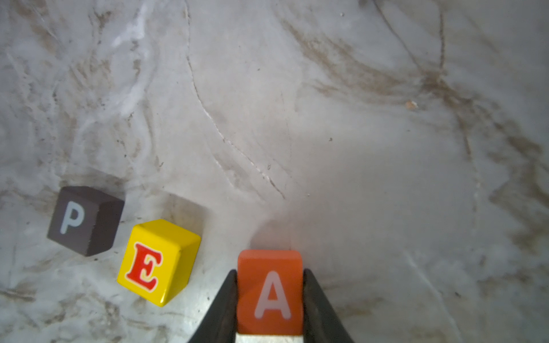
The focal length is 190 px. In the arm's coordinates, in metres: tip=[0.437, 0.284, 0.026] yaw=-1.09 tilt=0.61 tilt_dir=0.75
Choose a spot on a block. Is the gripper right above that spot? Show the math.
Block: at (269, 293)
Spot straight below the gripper: (271, 279)
Gap right in the picture ≈ 0.001 m
Gap up in the picture ≈ -0.002 m
Picture right, in the arm's axes = (cos(yaw), sin(yaw)) = (cos(-1.09), sin(-1.09)) = (0.462, -0.887)
Picture up, in the arm's axes = (-sin(yaw), cos(yaw)) = (0.887, 0.462)
Move = gap right * picture right + gap up * picture up = 0.001 * (0.462, -0.887) + (-0.002) * (0.887, 0.462) = (-0.001, -0.002) m
New position = tip + move = (0.437, 0.284) + (-0.001, -0.002) = (0.436, 0.282) m
Length of the move = sqrt((-0.001)^2 + (-0.002)^2) = 0.002 m
Lined up (within 0.02 m)? 0.002 < 0.02, so yes
